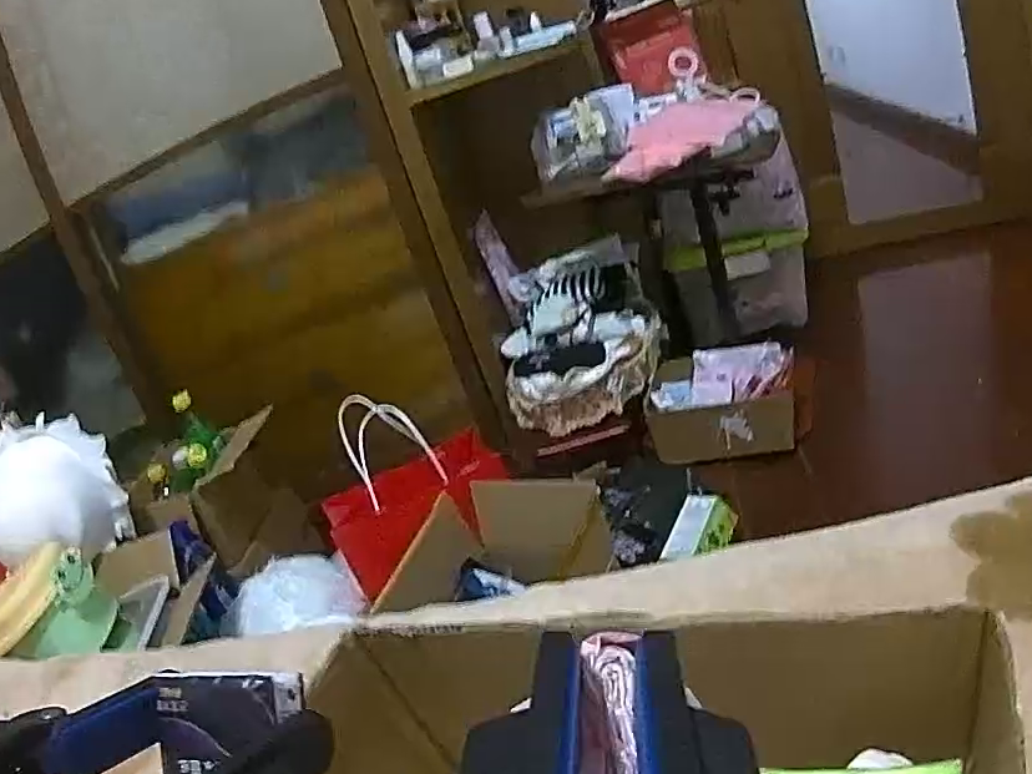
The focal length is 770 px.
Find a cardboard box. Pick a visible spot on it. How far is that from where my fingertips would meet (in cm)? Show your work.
Where the fingertips would meet: at (612, 671), depth ≈ 12.9 cm
Cardboard box: at (541, 527), depth ≈ 87.6 cm
Forward = object depth − fingertip depth = 87.6 − 12.9 = 74.7 cm
Right of the fingertips ≈ -7.5 cm
Down from the fingertips ≈ 4.2 cm
Distance = √(forward² + right² + down²) = √(74.7² + (-7.5)² + 4.2²) = 75.2 cm
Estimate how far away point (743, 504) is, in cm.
119.4
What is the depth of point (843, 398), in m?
1.383
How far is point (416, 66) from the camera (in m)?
1.105
